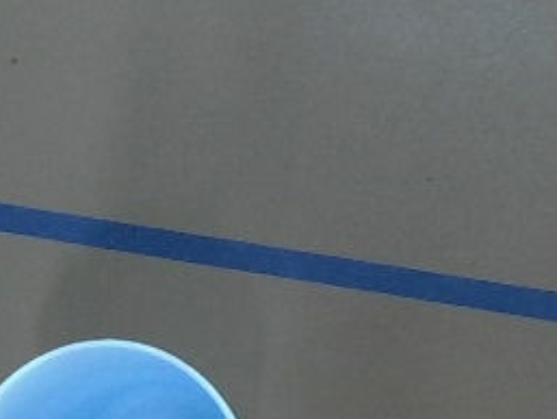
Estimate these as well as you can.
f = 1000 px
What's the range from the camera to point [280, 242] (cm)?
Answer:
Its depth is about 30.8 cm.
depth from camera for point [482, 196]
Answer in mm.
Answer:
It's 304 mm away.
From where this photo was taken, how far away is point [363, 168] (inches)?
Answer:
Looks like 12.2 in.
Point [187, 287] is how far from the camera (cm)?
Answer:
It's roughly 30.8 cm from the lens.
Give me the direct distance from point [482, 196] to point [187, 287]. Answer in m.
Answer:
It's about 0.095 m.
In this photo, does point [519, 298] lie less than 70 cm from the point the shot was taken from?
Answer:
Yep
